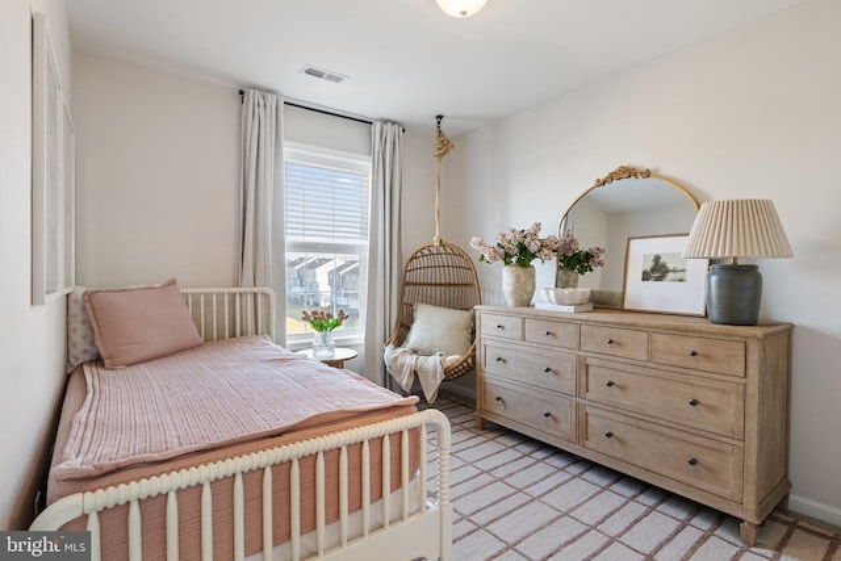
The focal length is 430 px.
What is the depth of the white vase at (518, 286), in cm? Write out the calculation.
Edges: (517, 264), (517, 307)
True size: about 29.0 cm
Apparent size = 307 - 264 = 43 px
Depth = focal length * true size / apparent size = 430 * 29.0 / 43 = 290.0 cm
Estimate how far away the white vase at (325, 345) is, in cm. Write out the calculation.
Edges: (323, 331), (323, 359)
True size: about 20.0 cm
Apparent size = 359 - 331 = 28 px
Depth = focal length * true size / apparent size = 430 * 20.0 / 28 = 307.1 cm
